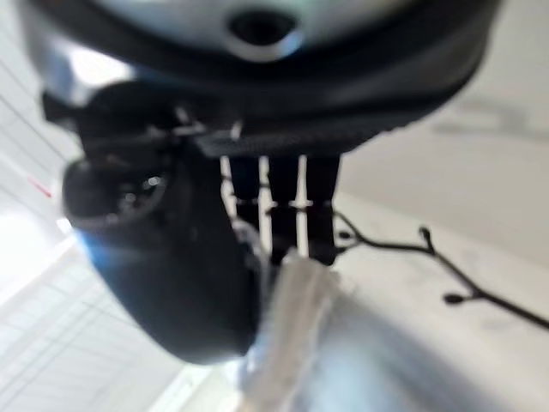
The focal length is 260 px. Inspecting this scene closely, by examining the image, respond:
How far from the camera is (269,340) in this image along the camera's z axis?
94mm

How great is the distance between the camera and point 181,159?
61 mm

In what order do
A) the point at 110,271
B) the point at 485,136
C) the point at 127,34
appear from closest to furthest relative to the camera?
the point at 127,34 < the point at 110,271 < the point at 485,136

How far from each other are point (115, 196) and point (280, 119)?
1.66 inches

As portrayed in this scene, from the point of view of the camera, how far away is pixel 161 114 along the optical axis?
54 millimetres

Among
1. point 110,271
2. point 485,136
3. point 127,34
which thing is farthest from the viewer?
point 485,136

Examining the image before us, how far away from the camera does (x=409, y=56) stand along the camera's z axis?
0.051 meters

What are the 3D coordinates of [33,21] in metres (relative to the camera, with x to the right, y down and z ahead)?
(-0.042, -0.034, 0.044)

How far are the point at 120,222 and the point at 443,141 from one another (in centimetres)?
57.2

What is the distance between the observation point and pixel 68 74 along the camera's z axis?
0.160 feet

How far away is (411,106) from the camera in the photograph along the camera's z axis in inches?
2.37

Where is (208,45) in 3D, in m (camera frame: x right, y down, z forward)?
(-0.012, -0.031, 0.047)

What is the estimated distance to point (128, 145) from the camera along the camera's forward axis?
0.057 meters

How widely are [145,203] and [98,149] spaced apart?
1.5cm

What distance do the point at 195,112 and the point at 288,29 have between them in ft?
0.078

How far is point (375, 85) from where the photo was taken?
0.053m

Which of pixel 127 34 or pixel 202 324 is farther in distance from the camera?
pixel 202 324

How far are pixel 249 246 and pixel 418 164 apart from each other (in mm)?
589

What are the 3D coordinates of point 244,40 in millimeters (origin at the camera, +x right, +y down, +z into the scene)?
(-5, -32, 48)

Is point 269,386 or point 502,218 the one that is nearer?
point 269,386

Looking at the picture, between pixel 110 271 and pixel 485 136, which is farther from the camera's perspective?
pixel 485 136

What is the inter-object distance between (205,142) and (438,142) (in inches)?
22.07

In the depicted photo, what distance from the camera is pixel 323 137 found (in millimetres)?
71
